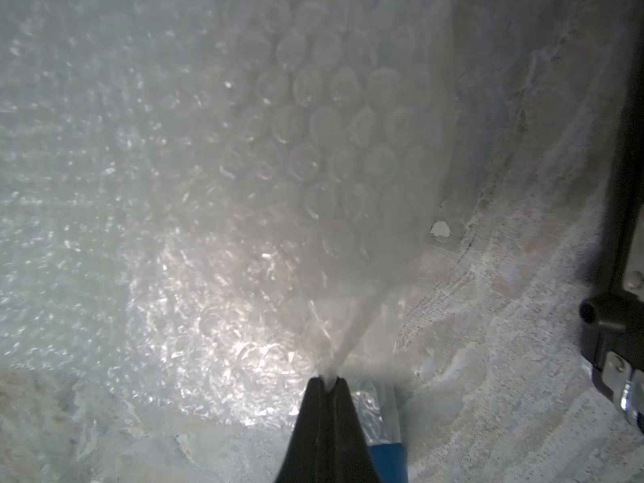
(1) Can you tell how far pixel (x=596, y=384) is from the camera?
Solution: Pixel (x=596, y=384) has a depth from the camera of 11.5 cm.
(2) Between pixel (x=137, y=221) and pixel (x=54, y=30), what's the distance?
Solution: The distance from pixel (x=137, y=221) to pixel (x=54, y=30) is 8.2 cm.
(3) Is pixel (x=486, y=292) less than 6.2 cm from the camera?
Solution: No
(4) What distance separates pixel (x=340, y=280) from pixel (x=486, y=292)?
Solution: Pixel (x=340, y=280) and pixel (x=486, y=292) sit about 7.0 cm from each other.
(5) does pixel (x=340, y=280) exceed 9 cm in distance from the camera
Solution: Yes
